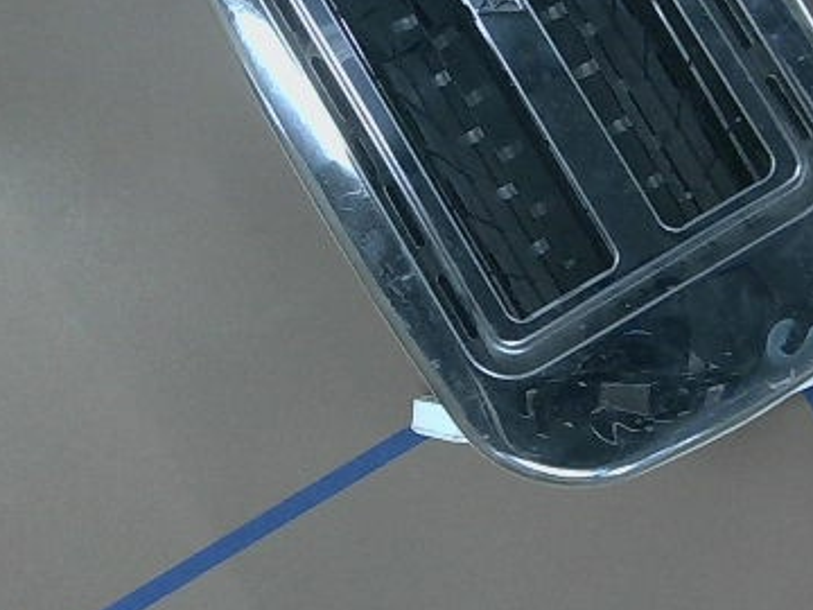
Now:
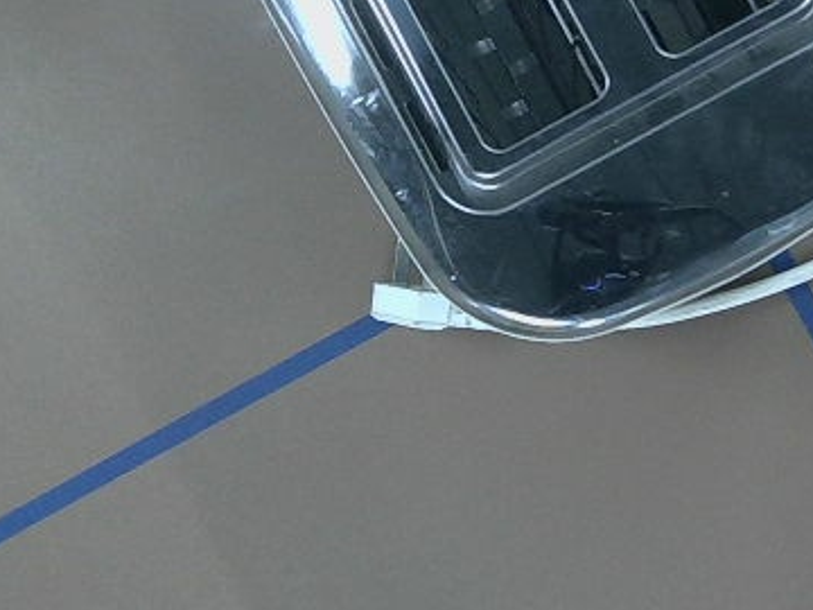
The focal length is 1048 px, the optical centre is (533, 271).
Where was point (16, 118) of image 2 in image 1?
[79, 253]
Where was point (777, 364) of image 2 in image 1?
[797, 461]
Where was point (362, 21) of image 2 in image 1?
[395, 205]
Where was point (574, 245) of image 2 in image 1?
[594, 403]
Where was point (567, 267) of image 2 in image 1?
[589, 423]
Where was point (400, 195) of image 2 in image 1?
[435, 363]
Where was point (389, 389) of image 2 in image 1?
[432, 495]
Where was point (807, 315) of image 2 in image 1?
out of view
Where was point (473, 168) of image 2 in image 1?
[499, 336]
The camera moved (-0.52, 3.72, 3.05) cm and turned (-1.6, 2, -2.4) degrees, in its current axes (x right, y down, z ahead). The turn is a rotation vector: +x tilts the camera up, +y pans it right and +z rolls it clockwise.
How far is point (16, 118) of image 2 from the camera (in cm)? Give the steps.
Same point in image 1: (79, 253)
Lens distortion: small
With the camera's turn undone = (79, 253) rotated by (1.6, -2, 2.4) degrees = (36, 203)
Parallax in y = 203 - 118 = 85 px
Pixels from centre = 203 - 271 = -68 px
Depth = (focal length * move down - pixels from centre * move ahead) / parallax = (1048 * 3.72 - (-68) * 3.05) / 85 = (3898.56 - (-207.4)) / 85 = 4105.96 / 85 = 48.3 cm
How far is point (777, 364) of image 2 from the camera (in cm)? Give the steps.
Same point in image 1: (797, 461)
Lens distortion: small
With the camera's turn undone = (797, 461) rotated by (1.6, -2, 2.4) degrees = (750, 440)
Parallax in y = 440 - 364 = 76 px
Pixels from centre = 440 - 271 = 169 px
Depth = (focal length * move down - pixels from centre * move ahead) / parallax = (1048 * 3.72 - 169 * 3.05) / 76 = (3898.56 - 515.45) / 76 = 3383.11 / 76 = 44.5 cm
